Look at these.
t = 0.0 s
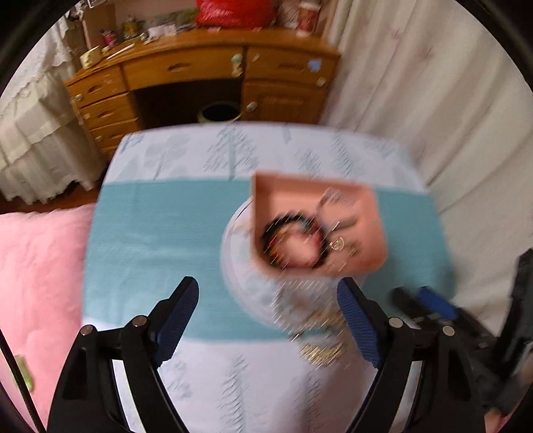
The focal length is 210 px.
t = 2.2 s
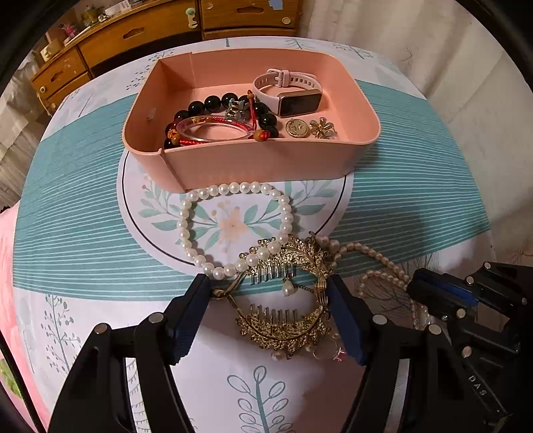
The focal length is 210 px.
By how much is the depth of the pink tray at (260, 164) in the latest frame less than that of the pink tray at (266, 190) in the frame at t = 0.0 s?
0.17 metres.

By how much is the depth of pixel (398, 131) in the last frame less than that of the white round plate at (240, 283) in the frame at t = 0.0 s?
0.07 metres.

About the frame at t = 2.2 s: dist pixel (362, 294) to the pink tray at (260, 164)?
0.11 metres.

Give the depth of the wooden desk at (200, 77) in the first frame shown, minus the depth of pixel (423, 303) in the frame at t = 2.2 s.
0.49 metres.

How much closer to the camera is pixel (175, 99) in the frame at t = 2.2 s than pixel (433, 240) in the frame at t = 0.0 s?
0.14 metres.

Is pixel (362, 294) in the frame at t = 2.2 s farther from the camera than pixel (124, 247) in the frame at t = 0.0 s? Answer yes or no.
No.

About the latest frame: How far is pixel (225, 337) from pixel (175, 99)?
0.22 metres.

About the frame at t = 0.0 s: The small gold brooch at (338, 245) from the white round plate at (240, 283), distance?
0.15 metres.

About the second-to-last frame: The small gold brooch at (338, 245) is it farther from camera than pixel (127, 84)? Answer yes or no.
No.

